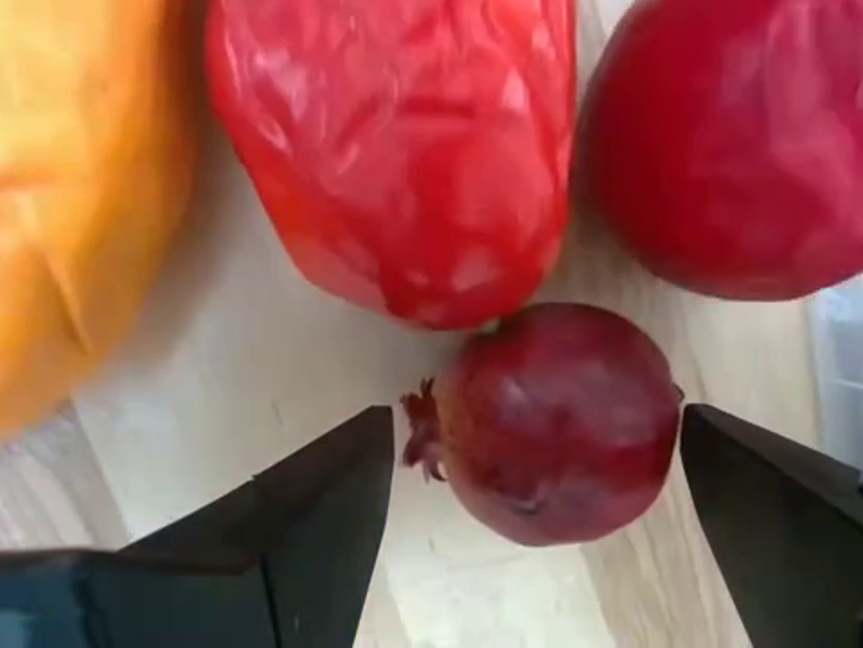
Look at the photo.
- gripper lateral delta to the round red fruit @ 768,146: Right: 0.034m
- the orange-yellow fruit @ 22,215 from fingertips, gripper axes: Left: 0.072m / up: 0.044m / back: 0.021m
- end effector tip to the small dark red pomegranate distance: 0.007m
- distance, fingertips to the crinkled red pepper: 0.056m
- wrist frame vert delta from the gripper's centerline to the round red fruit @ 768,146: Up: 0.051m
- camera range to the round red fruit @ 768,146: 0.093m
